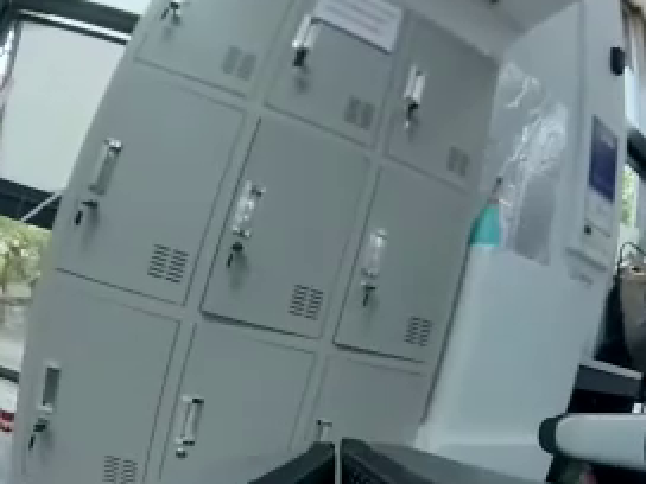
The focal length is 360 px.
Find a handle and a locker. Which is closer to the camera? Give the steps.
Handle: at (188, 416), depth ≈ 67.6 cm
Locker: at (300, 188), depth ≈ 74.6 cm
Depths: 67.6 < 74.6
Closer to the camera: handle
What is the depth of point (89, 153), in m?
0.609
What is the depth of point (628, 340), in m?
1.650
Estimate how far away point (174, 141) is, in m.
0.663
